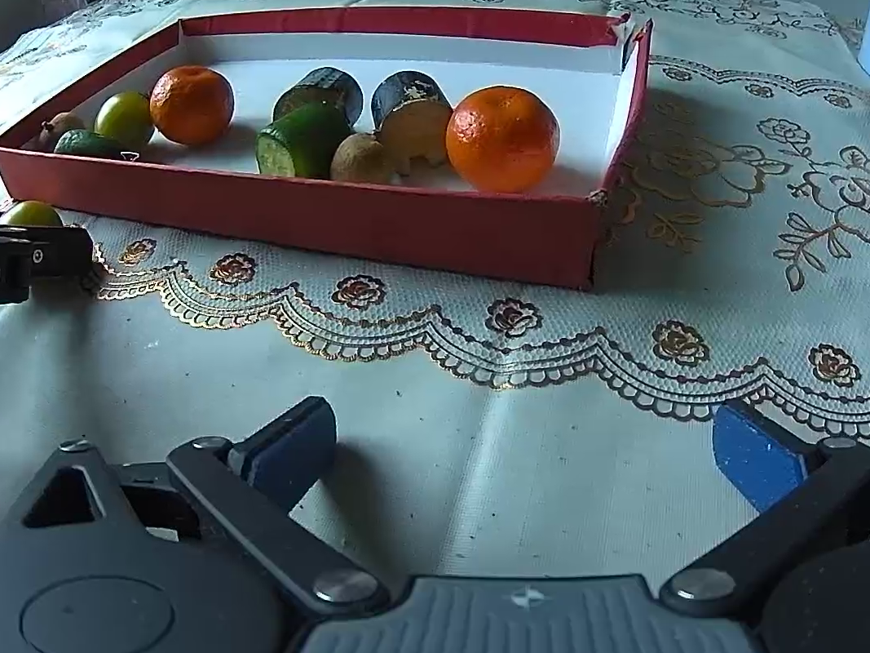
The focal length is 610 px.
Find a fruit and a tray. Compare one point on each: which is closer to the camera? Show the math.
Fruit: at (501, 138), depth ≈ 22.1 cm
Tray: at (587, 64), depth ≈ 33.4 cm
Compare the depths: 22.1 < 33.4
Closer to the camera: fruit
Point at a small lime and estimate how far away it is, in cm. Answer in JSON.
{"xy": [125, 116], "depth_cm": 25.3}
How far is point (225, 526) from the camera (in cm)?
6.6
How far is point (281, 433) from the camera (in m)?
0.108
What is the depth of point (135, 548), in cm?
5.5
